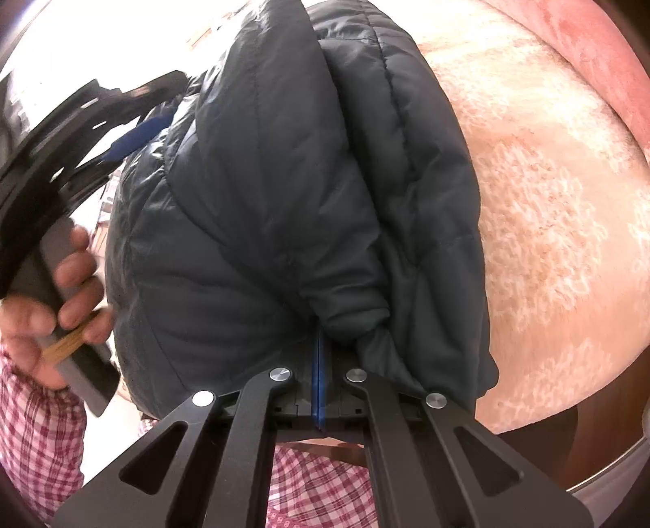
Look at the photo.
Give me the depth of the point at (140, 362). Round it. Answer: 12 centimetres
Between the point at (320, 282) and the point at (175, 364), which is further from where the shot was taken? Answer: the point at (175, 364)
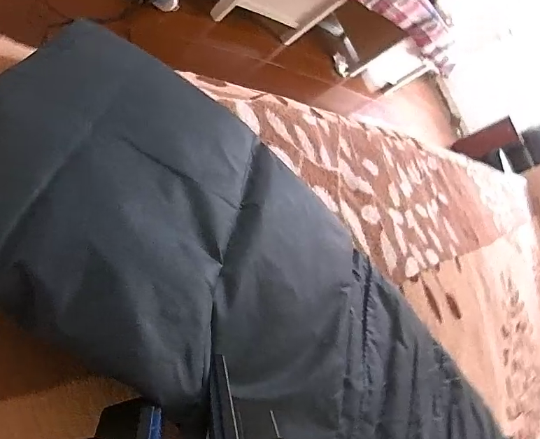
Give me the depth of the point at (488, 206). Round it. Answer: 70 centimetres
Between the point at (68, 10) and the point at (159, 267), which is further from where the shot was taken? Answer: the point at (68, 10)
